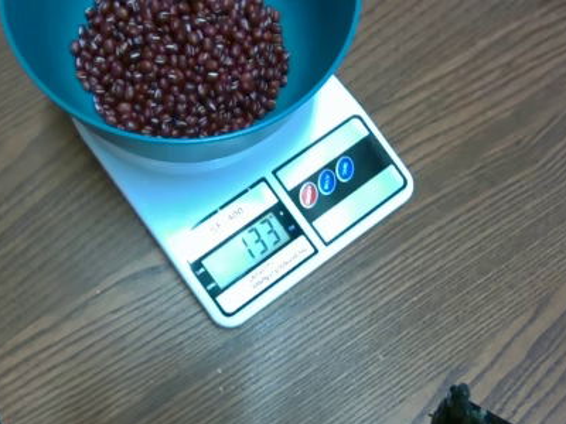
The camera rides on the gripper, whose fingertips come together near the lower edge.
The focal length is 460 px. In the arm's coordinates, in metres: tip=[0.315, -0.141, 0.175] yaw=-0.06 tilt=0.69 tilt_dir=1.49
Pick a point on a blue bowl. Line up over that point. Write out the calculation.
Blue bowl: pixel (41, 21)
Where the gripper would land: (214, 384)
Gap right in the image ≈ -0.091 m
Gap up in the image ≈ 0.182 m
Image right, in the arm's axes = (cos(yaw), sin(yaw)) = (cos(-0.06), sin(-0.06)) = (0.998, -0.060)
Image up, in the arm's axes = (-sin(yaw), cos(yaw)) = (0.060, 0.998)
Move = gap right × image right + gap up × image up = -0.091 × (0.998, -0.060) + 0.182 × (0.060, 0.998) = (-0.080, 0.187) m
Goal = tip + move = (0.315, -0.141) + (-0.080, 0.187) = (0.235, 0.046) m
Distance to move = √((-0.080)² + 0.187²) = 0.203 m
Lined up before the move (within 0.02 m)? 0.203 ≥ 0.02, so no
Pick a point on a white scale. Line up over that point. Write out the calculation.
White scale: pixel (255, 214)
Where the gripper would land: (214, 384)
Gap right in the image ≈ 0.023 m
Gap up in the image ≈ 0.099 m
Image right, in the arm's axes = (cos(yaw), sin(yaw)) = (cos(-0.06), sin(-0.06)) = (0.998, -0.060)
Image up, in the arm's axes = (-sin(yaw), cos(yaw)) = (0.060, 0.998)
Move = gap right × image right + gap up × image up = 0.023 × (0.998, -0.060) + 0.099 × (0.060, 0.998) = (0.029, 0.097) m
Goal = tip + move = (0.315, -0.141) + (0.029, 0.097) = (0.344, -0.044) m
Distance to move = √(0.029² + 0.097²) = 0.101 m
Lined up before the move (within 0.02 m)? 0.101 ≥ 0.02, so no
